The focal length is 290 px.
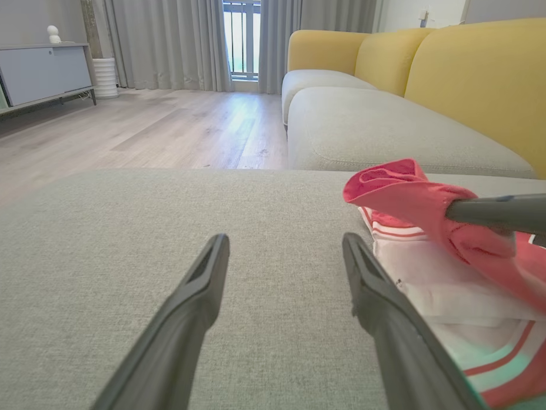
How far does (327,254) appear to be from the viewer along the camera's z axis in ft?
0.83

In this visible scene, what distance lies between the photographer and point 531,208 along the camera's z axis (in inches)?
4.59

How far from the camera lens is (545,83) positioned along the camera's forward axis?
2.209 ft

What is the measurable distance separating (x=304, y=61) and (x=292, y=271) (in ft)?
8.99

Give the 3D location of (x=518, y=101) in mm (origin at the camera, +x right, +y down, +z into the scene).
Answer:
(675, -286, 756)

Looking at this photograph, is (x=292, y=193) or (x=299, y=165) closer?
(x=292, y=193)

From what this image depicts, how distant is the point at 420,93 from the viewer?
1.34 meters

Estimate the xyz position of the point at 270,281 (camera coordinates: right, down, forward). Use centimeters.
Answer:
(-0.2, 6.1, 22.6)

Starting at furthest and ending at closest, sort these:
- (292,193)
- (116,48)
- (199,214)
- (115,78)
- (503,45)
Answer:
(116,48) > (115,78) > (503,45) > (292,193) > (199,214)

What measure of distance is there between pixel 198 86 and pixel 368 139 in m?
3.44

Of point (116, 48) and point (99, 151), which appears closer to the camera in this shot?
point (99, 151)

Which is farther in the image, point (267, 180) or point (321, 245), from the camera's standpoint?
point (267, 180)

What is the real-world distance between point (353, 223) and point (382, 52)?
1982mm

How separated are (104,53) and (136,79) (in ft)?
1.84

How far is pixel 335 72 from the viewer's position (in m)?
2.36

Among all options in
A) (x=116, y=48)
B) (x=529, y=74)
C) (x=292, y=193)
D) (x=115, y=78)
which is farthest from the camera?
(x=116, y=48)

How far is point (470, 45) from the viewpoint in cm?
100.3

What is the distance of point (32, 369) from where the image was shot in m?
0.17

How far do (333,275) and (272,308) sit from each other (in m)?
0.06

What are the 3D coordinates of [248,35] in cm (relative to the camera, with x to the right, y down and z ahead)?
(-28.7, -200.2, 347.4)

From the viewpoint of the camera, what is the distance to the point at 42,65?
2017 mm

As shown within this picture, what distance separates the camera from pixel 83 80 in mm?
2492

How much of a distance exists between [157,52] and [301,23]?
5.584 feet
